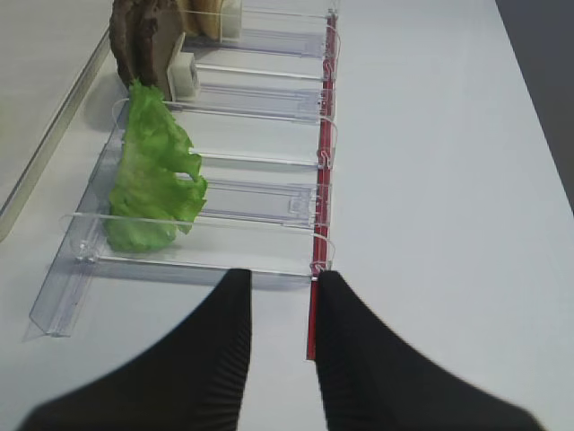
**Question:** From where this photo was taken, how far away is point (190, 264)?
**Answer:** 31.1 cm

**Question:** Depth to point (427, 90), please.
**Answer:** 43.2 cm

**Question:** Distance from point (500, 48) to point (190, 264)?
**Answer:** 40.1 cm

